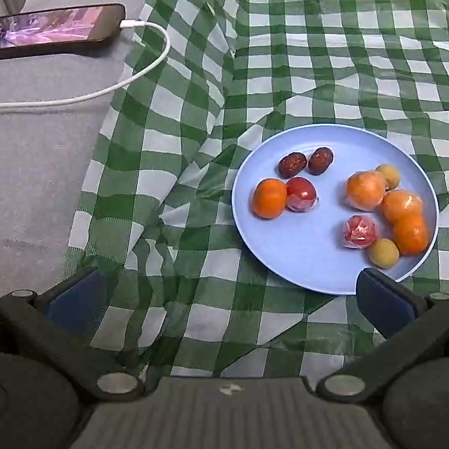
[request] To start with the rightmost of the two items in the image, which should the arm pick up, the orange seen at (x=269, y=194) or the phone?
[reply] the orange
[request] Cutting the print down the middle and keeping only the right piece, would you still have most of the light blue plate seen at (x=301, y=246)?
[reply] yes
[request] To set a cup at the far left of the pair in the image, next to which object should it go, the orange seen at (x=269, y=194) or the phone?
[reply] the phone
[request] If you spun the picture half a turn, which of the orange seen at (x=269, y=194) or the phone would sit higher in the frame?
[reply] the orange
